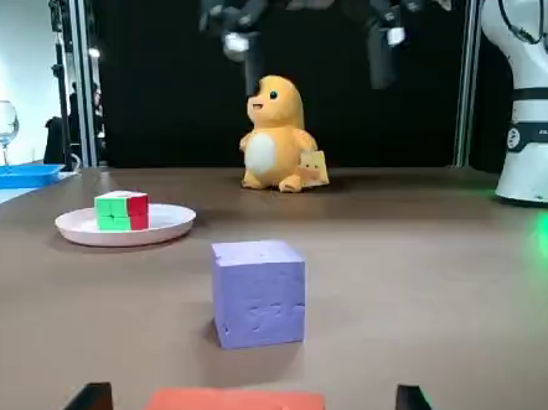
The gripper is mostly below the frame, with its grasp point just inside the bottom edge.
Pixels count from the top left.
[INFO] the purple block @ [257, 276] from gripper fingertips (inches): 6.7
